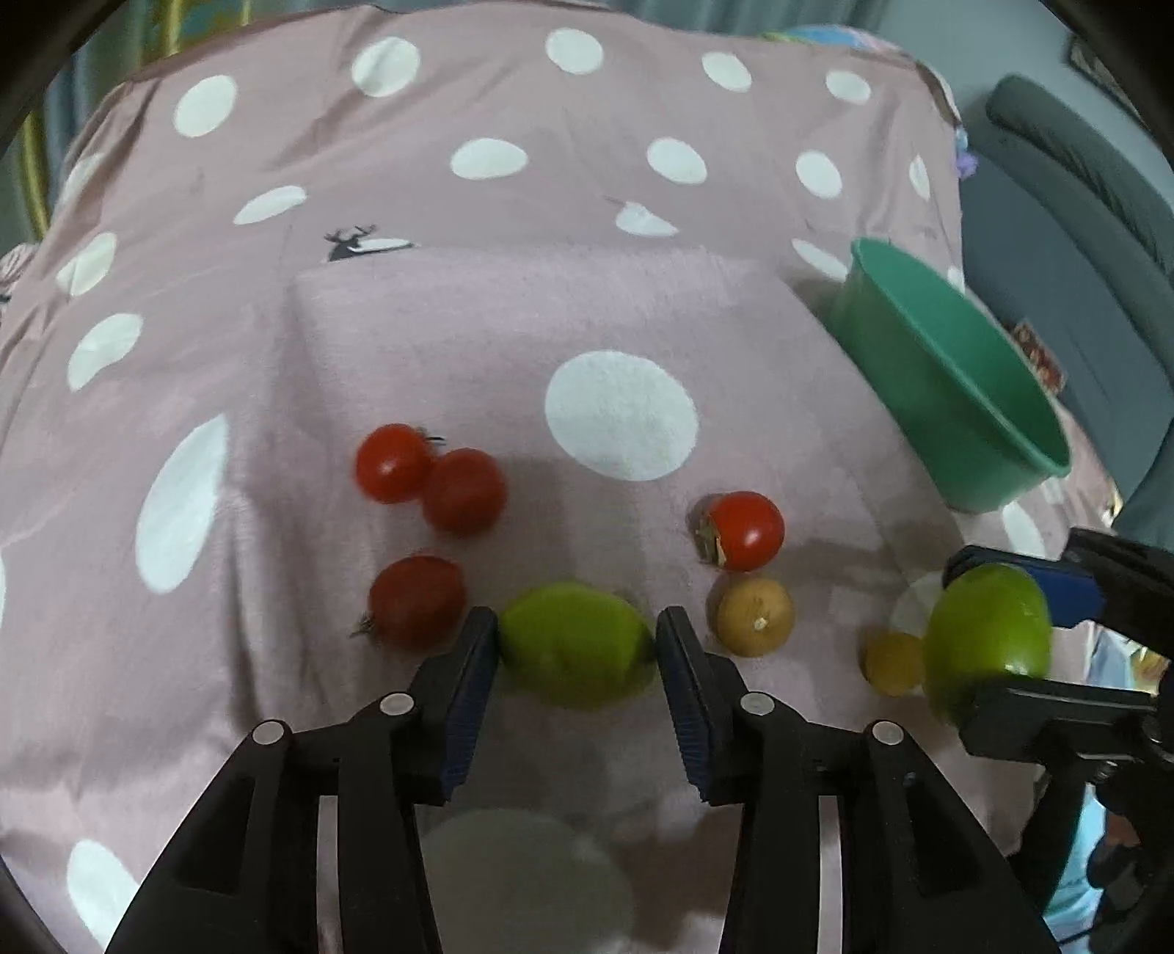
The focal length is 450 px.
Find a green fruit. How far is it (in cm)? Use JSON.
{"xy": [577, 644], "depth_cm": 10.1}
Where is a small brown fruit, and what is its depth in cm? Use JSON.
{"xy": [755, 615], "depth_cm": 13.2}
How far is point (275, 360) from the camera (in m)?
0.143
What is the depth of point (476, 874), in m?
0.094
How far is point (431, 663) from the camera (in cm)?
9.2
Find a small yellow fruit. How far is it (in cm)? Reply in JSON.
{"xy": [891, 663], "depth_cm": 13.4}
